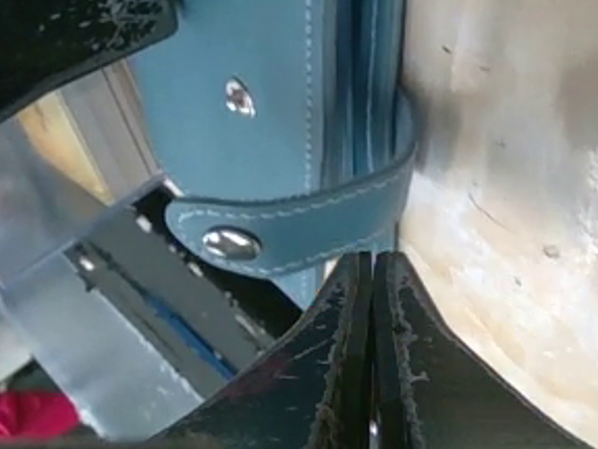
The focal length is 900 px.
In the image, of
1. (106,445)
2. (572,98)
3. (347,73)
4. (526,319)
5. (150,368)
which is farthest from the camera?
(150,368)

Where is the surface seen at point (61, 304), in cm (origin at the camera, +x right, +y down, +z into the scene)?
(-15.6, 5.2, 62.6)

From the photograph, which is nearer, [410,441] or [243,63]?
[410,441]

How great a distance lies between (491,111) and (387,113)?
2.1 centimetres

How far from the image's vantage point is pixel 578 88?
0.126m

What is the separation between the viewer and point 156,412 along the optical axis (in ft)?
1.880

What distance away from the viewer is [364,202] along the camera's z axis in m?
0.152

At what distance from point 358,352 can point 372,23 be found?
0.063 meters

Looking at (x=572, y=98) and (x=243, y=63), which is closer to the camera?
(x=572, y=98)

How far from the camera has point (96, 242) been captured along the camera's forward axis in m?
0.434

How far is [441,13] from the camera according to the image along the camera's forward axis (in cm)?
14.0

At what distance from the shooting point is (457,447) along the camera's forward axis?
7.4 cm

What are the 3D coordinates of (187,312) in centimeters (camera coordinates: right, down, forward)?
(-4.5, 3.6, 38.4)

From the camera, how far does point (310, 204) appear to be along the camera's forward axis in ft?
0.488

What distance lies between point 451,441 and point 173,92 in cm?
14.8

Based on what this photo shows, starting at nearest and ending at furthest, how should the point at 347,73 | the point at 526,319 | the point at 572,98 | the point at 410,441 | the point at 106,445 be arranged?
the point at 106,445
the point at 410,441
the point at 572,98
the point at 347,73
the point at 526,319

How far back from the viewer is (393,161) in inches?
6.15

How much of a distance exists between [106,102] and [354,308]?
15.9 centimetres

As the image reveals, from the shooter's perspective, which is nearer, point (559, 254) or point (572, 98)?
point (572, 98)

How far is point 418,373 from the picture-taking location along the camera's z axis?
0.093 m

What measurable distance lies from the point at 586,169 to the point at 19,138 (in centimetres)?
33.9

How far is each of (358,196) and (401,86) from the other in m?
0.025

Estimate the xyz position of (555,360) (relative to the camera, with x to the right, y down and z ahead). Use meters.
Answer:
(0.051, 0.027, 0.177)
